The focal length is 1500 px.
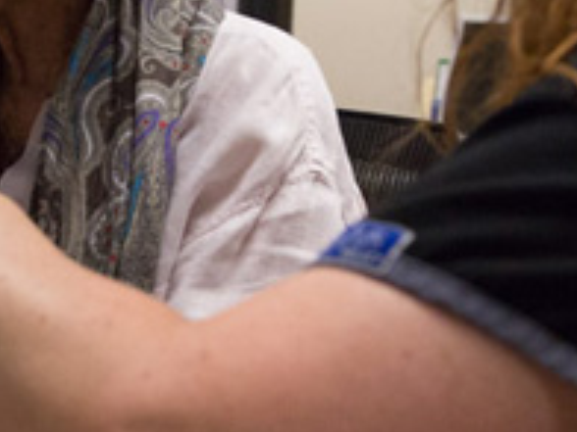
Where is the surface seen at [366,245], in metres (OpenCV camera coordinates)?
(0.03, 0.01, 0.59)

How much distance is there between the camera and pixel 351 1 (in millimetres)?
3983

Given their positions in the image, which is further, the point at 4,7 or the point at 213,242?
the point at 4,7

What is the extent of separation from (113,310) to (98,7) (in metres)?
0.84

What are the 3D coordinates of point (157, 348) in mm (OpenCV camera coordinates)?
(-52, 52, 594)

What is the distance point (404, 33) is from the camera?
3.87 meters

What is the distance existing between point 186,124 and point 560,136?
2.60 feet

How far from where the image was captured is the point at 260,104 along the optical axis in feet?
4.35

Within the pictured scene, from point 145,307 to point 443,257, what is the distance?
13cm

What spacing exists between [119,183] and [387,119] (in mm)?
487

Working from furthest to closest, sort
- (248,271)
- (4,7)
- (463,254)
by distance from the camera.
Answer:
(4,7) > (248,271) > (463,254)

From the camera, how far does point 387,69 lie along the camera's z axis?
392 cm

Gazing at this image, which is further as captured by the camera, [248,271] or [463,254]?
[248,271]

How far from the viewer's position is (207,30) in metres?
1.40

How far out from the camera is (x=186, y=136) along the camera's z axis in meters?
1.33

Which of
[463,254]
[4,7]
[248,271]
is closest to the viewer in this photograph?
[463,254]

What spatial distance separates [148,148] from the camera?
4.25 ft

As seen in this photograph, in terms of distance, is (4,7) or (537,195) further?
(4,7)

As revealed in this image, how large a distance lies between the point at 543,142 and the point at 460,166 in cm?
4

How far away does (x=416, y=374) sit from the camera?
1.85ft

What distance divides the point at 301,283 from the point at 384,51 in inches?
132

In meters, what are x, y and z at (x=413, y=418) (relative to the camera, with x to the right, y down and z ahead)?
(0.04, 0.07, 0.56)

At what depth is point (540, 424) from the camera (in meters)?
0.57
